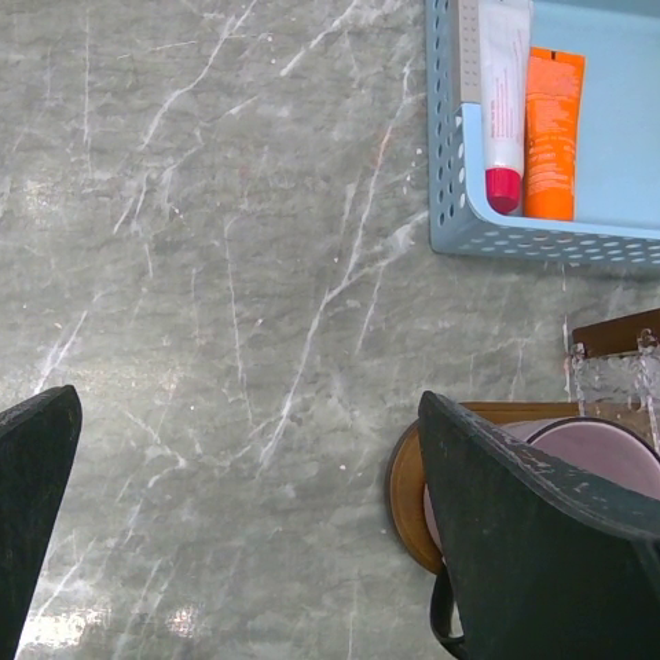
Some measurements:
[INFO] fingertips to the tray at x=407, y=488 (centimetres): 21
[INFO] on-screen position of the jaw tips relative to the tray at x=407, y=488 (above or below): above
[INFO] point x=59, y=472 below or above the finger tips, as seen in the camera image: below
